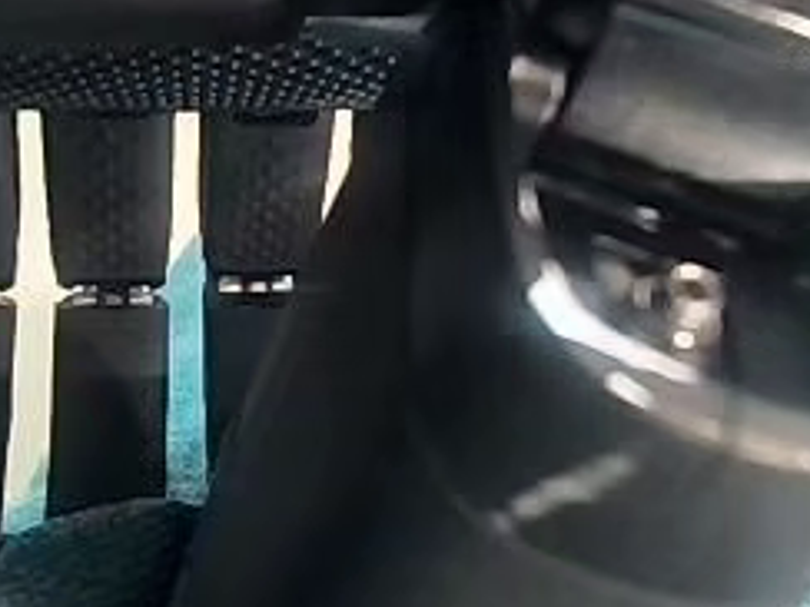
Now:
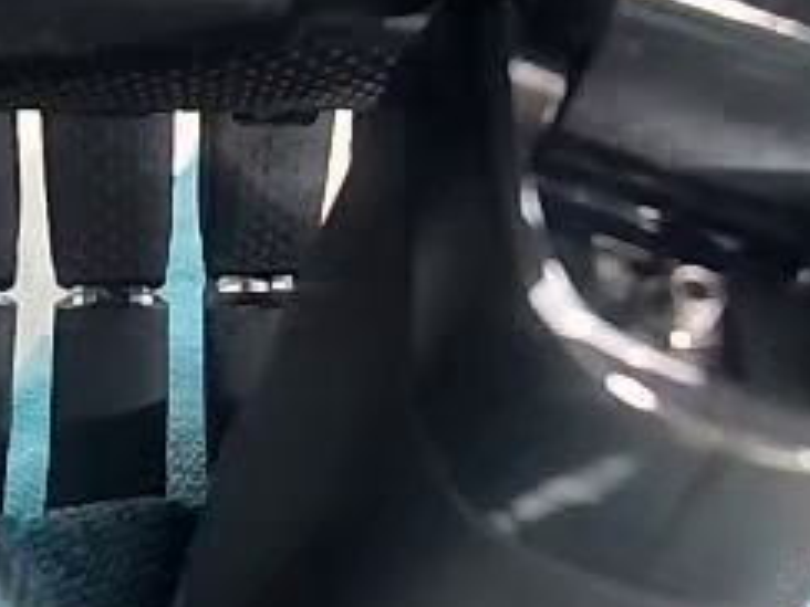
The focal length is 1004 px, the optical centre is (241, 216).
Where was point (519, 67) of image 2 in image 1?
on the gripper
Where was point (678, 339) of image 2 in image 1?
on the gripper
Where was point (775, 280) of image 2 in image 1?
on the gripper
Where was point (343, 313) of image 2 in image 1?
on the gripper
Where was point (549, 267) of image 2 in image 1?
on the gripper
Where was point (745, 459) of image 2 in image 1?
on the gripper
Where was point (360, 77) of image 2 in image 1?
on the gripper
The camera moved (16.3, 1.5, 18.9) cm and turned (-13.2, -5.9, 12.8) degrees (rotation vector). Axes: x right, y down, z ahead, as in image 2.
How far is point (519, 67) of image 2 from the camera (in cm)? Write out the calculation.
Match in image 1: it moves with the camera, so can't triangulate
Estimated depth ≈ 6.0 cm
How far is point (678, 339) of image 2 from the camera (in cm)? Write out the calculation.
Match in image 1: it moves with the camera, so can't triangulate
Estimated depth ≈ 5.8 cm
